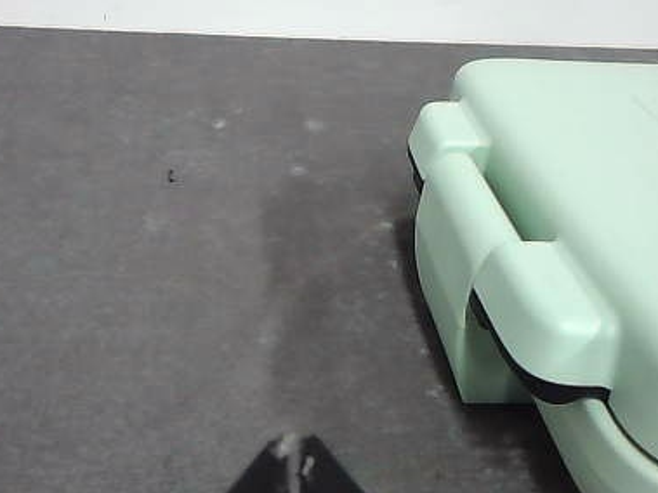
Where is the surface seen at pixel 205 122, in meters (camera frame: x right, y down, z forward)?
(-0.082, -0.083, 0.524)

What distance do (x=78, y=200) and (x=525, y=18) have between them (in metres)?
0.470

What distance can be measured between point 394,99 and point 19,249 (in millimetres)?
309

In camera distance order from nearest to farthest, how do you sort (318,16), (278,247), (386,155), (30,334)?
1. (30,334)
2. (278,247)
3. (386,155)
4. (318,16)

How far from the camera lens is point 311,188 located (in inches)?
17.94

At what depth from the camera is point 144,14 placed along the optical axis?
2.220ft

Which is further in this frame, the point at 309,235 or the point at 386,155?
the point at 386,155

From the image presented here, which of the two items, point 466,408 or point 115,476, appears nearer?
point 115,476

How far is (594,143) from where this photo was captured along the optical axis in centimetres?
31.2

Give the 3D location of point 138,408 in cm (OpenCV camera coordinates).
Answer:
(-7.1, 6.1, 28.9)

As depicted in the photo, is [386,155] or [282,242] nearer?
[282,242]

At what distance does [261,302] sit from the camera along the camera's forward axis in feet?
1.163

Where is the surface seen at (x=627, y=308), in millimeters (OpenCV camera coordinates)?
(83, 17, 223)

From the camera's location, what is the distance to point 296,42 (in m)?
0.690

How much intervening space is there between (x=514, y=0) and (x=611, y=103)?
39.8cm

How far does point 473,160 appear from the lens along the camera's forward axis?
327 mm

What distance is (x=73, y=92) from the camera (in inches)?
21.68

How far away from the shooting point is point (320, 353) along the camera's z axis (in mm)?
327

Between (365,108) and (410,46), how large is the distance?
0.163 m

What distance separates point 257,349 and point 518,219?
4.59 inches

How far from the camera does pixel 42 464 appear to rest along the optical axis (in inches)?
10.34

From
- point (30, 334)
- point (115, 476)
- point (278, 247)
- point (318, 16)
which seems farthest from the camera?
point (318, 16)

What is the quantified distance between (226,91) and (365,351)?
0.307m
